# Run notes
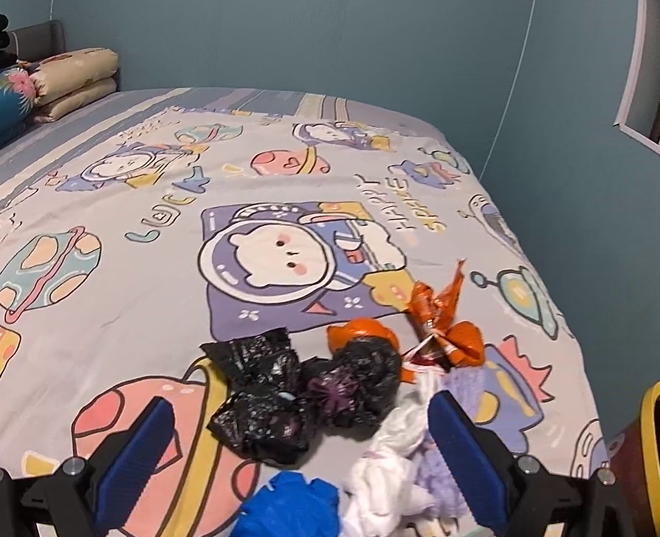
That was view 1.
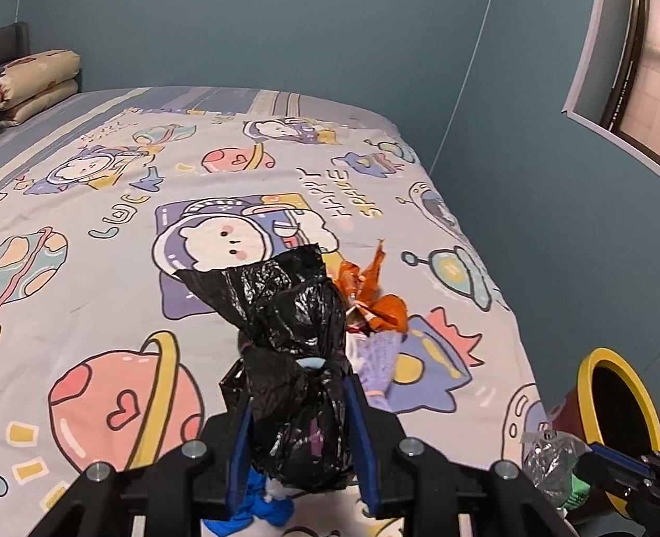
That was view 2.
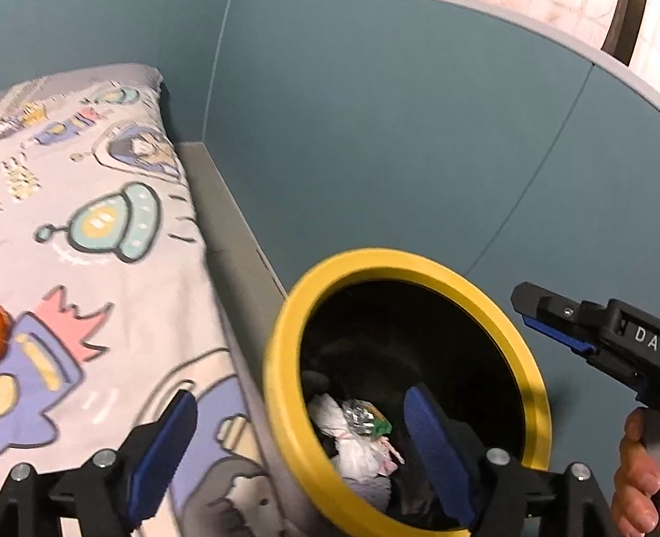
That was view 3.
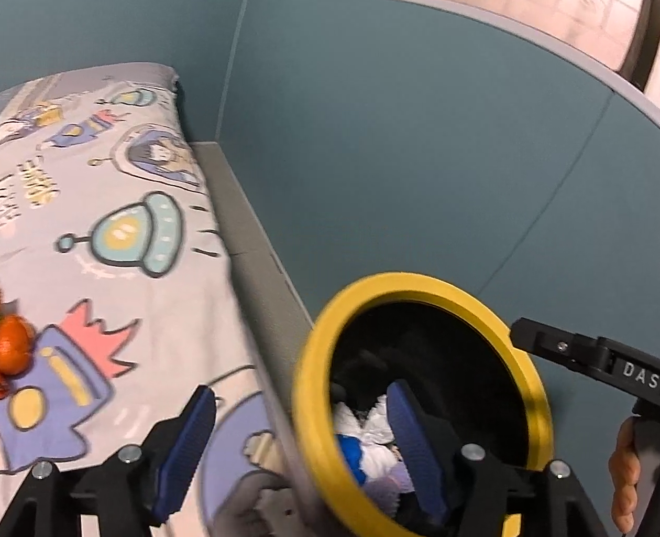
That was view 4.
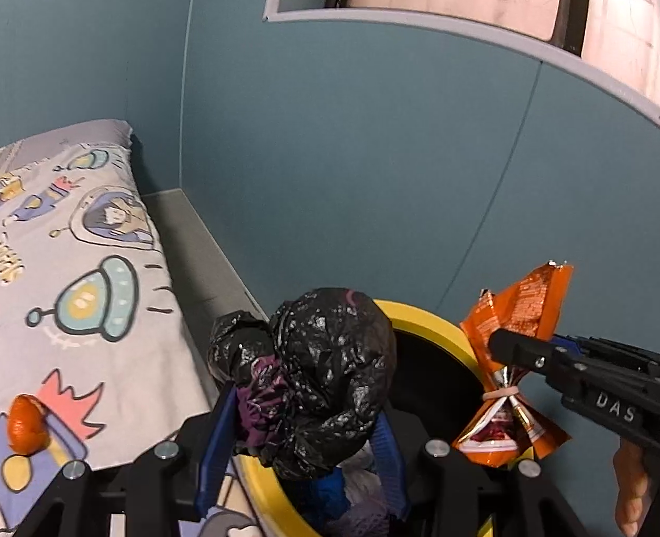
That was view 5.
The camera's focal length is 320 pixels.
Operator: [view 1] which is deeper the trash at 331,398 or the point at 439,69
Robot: Measured from the camera, the farther of the trash at 331,398 and the point at 439,69 is the point at 439,69.
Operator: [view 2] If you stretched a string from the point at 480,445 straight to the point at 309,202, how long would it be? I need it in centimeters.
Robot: The vector from the point at 480,445 to the point at 309,202 has a length of 45.2 cm.
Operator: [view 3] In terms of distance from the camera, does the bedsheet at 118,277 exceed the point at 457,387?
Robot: Nope
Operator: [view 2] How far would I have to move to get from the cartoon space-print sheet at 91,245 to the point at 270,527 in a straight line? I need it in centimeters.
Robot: The distance separating the cartoon space-print sheet at 91,245 and the point at 270,527 is roughly 42.4 cm.
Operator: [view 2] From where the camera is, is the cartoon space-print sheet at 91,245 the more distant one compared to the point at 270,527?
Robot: Yep
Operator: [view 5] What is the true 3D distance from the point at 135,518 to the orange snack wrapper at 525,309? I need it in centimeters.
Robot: The point at 135,518 and the orange snack wrapper at 525,309 sit about 20.8 cm from each other.
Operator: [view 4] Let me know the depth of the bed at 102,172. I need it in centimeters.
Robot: From the lens, the bed at 102,172 is about 40.0 cm away.
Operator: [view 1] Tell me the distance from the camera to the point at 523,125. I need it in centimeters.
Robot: The range from the camera to the point at 523,125 is 117.4 cm.
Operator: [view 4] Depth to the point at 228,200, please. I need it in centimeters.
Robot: From the look of it, the point at 228,200 is 123.7 cm from the camera.
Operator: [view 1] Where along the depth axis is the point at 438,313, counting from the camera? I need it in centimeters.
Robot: The estimated depth of the point at 438,313 from the camera is 31.3 cm.
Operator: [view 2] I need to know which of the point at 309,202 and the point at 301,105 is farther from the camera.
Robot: Of the point at 309,202 and the point at 301,105, the more remote from the camera is the point at 301,105.
